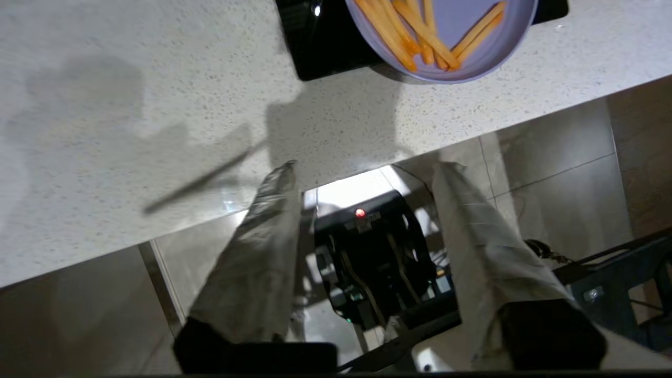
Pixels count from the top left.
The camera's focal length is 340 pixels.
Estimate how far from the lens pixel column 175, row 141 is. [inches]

12.3 inches

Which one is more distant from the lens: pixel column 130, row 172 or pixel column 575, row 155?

Pixel column 575, row 155

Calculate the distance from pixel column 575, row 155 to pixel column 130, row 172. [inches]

58.5 inches

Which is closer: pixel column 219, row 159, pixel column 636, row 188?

Pixel column 219, row 159

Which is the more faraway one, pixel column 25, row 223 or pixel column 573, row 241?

Pixel column 573, row 241

